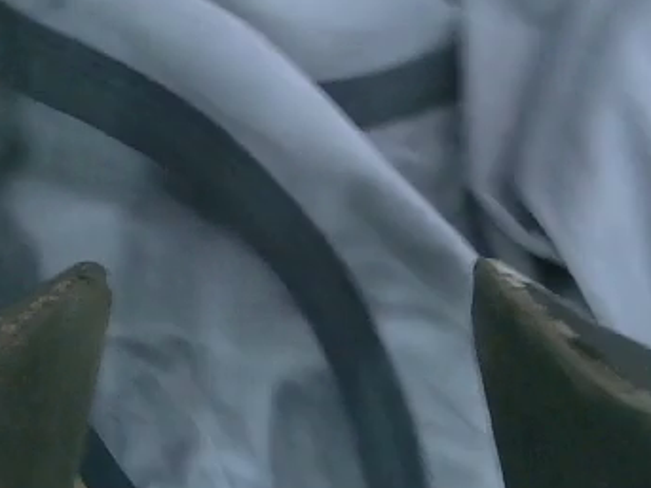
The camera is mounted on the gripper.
Are the camera and the point at column 606, row 147 more than 30 cm apart? Reply YES or NO. NO
Which of the point at column 126, row 382 and the point at column 591, row 466 is at the greater distance from the camera? Answer in a sentence. The farther one is the point at column 126, row 382.
Has the point at column 88, row 31 got more than 8 cm of space between it and the camera? Reply YES or NO. YES
How far does the camera sit from the point at column 35, row 422? Round it. Tell me briefly. Estimated at 11 cm.
What depth does the camera see the point at column 395, row 112 at? Round it. Answer in a sentence. The depth is 20 cm.
How far into the scene is the point at column 143, row 466, counting from the camera? Round it. Answer in a sentence. The point at column 143, row 466 sits about 19 cm away.
